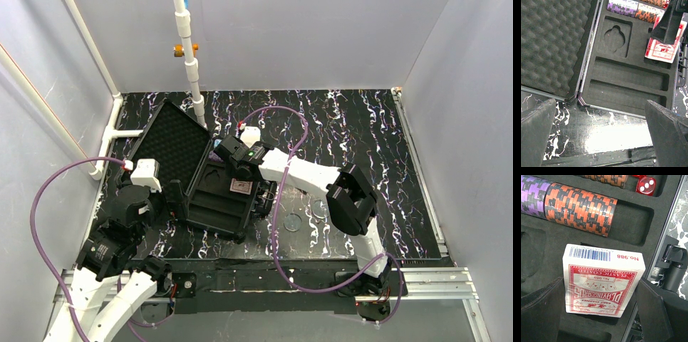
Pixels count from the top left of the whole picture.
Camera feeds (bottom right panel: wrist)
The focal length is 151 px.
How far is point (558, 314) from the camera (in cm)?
12.2
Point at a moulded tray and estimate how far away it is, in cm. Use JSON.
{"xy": [542, 249], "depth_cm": 18.6}
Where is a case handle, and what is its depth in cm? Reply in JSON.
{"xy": [673, 265], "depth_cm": 19.4}
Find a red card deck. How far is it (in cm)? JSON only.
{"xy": [603, 279], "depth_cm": 12.9}
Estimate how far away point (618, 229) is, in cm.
18.0
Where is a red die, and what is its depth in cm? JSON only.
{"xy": [646, 184], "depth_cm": 15.2}
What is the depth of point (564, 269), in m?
0.121
